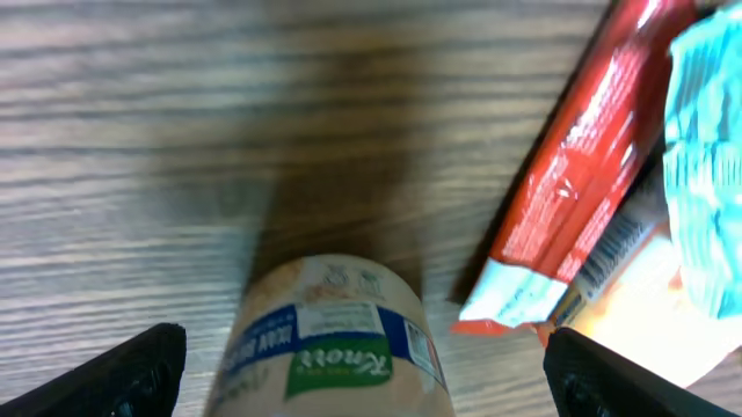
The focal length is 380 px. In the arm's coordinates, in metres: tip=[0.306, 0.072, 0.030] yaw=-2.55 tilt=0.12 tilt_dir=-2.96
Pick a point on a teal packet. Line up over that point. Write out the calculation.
Teal packet: pixel (702, 161)
Where the gripper would land: (366, 345)
Offset right in the image ≈ 0.076 m
Offset up in the image ≈ 0.045 m
Image right, in the arm's axes = (cos(yaw), sin(yaw)) = (cos(-2.55), sin(-2.55)) = (-0.830, -0.558)
Image up, in the arm's axes = (-sin(yaw), cos(yaw)) = (0.558, -0.830)
Move = offset right × image right + offset up × image up = 0.076 × (-0.830, -0.558) + 0.045 × (0.558, -0.830) = (-0.038, -0.080) m
Target = tip + move = (0.306, 0.072) + (-0.038, -0.080) = (0.268, -0.008) m
Distance to move = √((-0.038)² + (-0.080)²) = 0.089 m
Lined up to begin with (within 0.02 m)? 0.089 ≥ 0.02, so no
